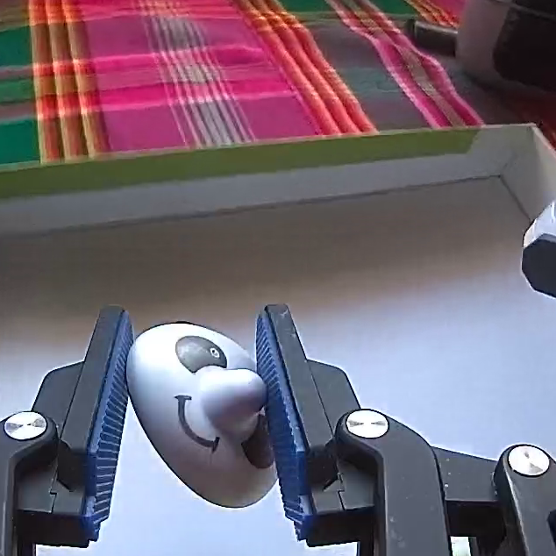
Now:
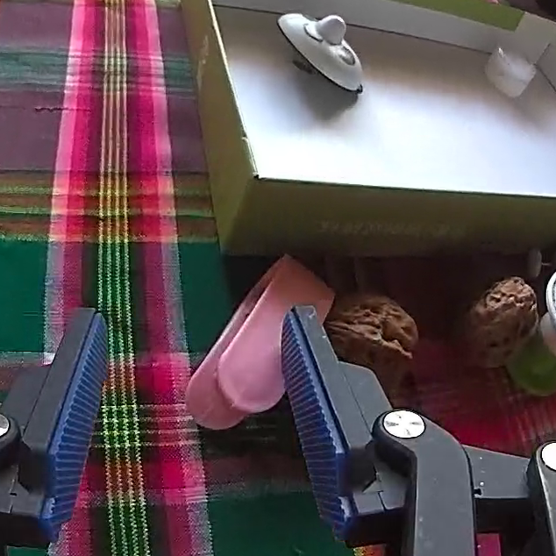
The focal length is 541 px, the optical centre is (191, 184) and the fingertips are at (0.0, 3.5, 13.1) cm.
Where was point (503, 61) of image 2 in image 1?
[452, 192]
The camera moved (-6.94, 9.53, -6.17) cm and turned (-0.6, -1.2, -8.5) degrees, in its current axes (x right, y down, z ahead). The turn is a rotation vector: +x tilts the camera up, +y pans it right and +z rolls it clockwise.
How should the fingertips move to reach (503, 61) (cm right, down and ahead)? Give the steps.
Match in image 1: (452, 192)
Lens distortion: too large to triangulate
Estimated depth ≈ 25.7 cm
Right of the camera ≈ 17.2 cm
Down from the camera ≈ -6.7 cm
From the fingertips = (right, down, depth) − fingertips = (17.2, -6.7, 25.7) − (0.0, 3.5, 13.1) = (17.2, -10.2, 12.6) cm
If I closed now, would that point be between the fingertips? no
